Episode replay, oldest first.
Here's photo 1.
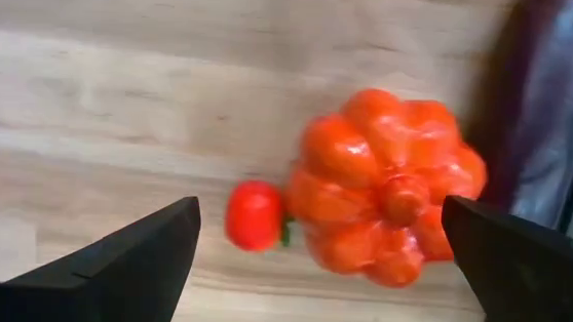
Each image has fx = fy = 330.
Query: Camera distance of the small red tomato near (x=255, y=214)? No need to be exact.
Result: 16 cm
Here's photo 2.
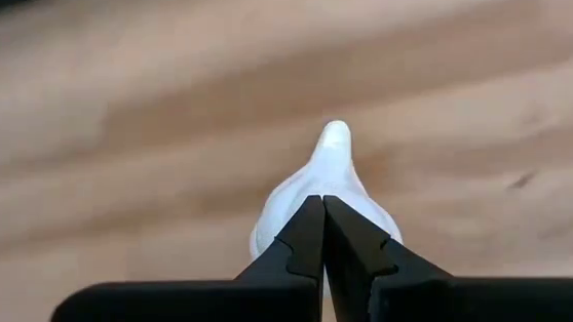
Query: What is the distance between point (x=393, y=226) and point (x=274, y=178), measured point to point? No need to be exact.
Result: 6 cm
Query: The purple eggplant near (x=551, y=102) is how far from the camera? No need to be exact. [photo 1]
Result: 14 cm
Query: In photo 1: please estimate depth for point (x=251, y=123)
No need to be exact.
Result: 17 cm
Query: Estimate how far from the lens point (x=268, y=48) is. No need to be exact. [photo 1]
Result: 16 cm
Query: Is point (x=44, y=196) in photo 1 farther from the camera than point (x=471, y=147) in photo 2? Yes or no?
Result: yes
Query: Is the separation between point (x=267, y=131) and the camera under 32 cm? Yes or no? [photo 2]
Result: yes
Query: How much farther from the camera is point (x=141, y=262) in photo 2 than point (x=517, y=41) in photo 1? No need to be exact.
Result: 3 cm
